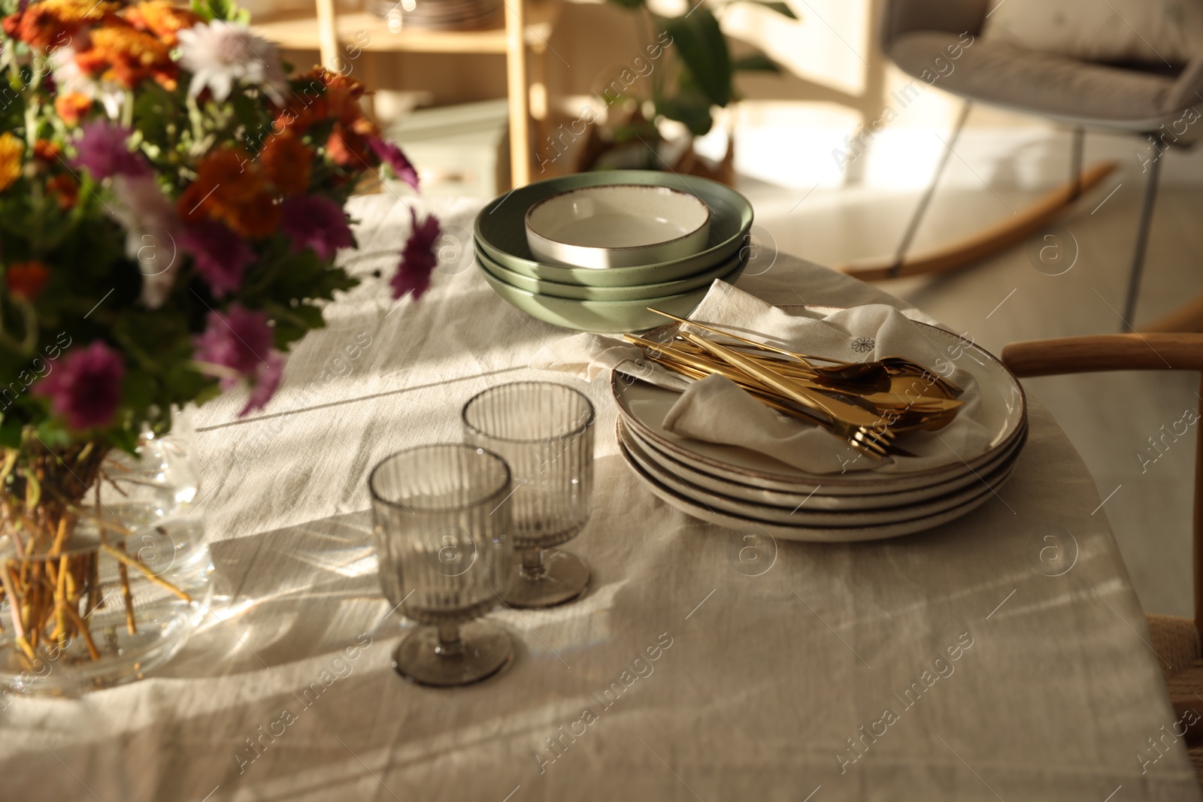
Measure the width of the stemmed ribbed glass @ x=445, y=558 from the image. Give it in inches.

roughly 2.8 in

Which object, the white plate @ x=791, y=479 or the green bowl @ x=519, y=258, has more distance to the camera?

The green bowl is deeper.

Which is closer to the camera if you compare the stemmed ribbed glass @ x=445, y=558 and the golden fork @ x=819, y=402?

That would be the stemmed ribbed glass.

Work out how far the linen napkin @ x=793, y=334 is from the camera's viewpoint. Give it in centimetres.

Somewhere near 117.9 cm.

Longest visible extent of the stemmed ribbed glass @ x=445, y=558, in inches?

It measures roughly 5.1 in.

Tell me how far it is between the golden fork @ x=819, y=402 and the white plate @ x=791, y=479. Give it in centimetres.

~8.6 cm

